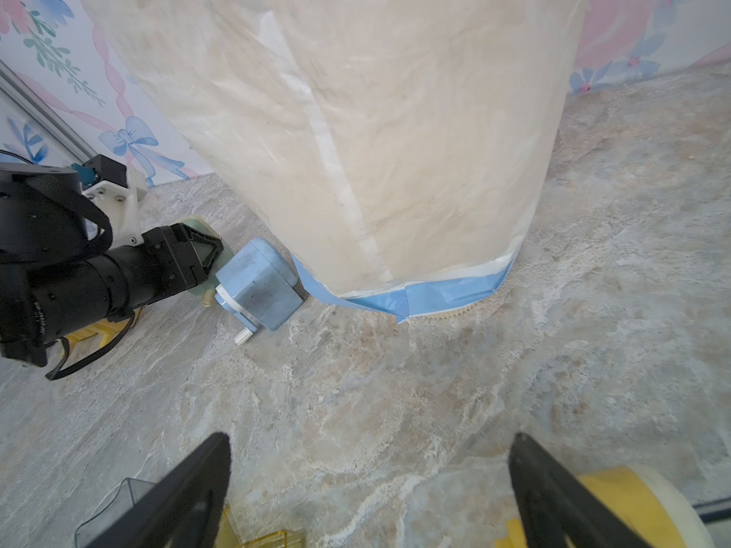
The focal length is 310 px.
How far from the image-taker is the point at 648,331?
0.246 m

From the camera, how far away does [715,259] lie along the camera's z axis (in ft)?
0.855

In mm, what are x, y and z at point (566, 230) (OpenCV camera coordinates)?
(216, -44, 323)

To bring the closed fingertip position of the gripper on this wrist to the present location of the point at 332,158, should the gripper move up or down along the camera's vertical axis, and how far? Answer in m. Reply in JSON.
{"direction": "up", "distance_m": 0.103}

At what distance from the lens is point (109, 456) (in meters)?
0.342

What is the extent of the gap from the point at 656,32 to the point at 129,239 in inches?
26.94

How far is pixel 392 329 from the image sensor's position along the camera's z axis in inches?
12.69

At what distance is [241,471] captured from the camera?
28.7cm

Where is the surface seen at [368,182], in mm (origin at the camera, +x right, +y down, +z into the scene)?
(2, -43, 154)

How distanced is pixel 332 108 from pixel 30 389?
0.604 m

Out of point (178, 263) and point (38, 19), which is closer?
point (178, 263)

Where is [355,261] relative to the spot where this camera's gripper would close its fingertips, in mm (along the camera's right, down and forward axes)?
(-10, -59, 112)

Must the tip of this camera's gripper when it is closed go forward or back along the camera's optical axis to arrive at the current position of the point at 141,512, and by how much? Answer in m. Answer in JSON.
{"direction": "back", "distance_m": 0.028}

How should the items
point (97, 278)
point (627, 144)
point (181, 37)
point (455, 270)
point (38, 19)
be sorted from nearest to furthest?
point (181, 37) < point (455, 270) < point (97, 278) < point (627, 144) < point (38, 19)

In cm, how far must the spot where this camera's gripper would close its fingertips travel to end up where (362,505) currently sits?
18.9

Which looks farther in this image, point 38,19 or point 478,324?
point 38,19

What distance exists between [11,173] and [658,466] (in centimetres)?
46.6

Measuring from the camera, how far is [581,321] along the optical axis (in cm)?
26.6

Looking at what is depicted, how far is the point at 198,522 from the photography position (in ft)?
0.270

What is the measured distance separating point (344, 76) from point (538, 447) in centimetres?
13.2

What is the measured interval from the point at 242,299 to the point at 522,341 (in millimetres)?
273

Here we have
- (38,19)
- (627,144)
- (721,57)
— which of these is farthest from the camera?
(38,19)

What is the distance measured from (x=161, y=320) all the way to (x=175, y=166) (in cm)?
40.7

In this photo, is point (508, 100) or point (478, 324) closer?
point (508, 100)

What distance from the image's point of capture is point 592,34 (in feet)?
1.344

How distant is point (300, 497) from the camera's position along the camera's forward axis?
25.9 cm

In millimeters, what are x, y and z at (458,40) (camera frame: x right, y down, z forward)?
(34, -80, 112)
